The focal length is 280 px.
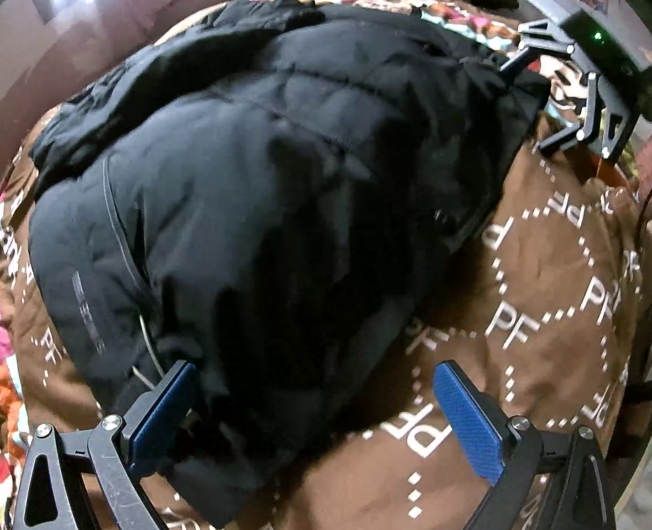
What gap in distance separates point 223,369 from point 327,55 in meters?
0.23

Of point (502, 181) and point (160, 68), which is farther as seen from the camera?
point (160, 68)

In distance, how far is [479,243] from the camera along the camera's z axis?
0.16 meters

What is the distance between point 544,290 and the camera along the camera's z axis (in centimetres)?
12.5

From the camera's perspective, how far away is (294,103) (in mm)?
158

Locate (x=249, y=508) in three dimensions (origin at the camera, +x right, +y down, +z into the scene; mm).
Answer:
(-35, 113, 90)

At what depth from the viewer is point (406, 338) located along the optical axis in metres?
0.14

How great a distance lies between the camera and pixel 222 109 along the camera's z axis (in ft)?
0.47

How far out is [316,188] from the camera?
0.415 feet

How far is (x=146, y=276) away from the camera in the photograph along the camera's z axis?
0.359ft

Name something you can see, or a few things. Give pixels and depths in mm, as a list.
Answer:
- brown bedspread [540,293]: 127 mm
- black puffer jacket [266,193]: 117 mm

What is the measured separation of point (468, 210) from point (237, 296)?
0.14m

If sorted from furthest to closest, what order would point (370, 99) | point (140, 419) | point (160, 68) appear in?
1. point (160, 68)
2. point (370, 99)
3. point (140, 419)

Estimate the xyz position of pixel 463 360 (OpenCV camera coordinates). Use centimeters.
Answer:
(7.1, 4.8, 12.4)

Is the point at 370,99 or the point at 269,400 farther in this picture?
the point at 370,99

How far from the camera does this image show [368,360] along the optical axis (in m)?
0.11

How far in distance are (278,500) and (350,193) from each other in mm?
147

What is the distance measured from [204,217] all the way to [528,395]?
182 millimetres
